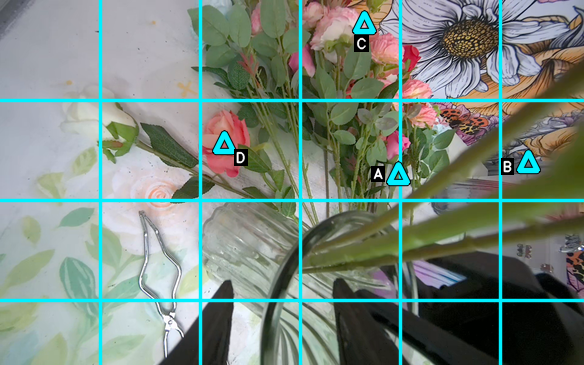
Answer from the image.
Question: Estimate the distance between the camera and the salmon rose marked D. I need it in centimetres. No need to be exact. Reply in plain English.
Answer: That's 23 cm.

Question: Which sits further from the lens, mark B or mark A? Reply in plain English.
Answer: Looks like mark B.

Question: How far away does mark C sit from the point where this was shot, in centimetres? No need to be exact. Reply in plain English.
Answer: Its depth is about 28 cm.

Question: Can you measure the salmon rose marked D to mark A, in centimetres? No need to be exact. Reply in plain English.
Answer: They're about 38 cm apart.

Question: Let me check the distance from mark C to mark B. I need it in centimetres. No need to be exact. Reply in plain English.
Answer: They're about 83 cm apart.

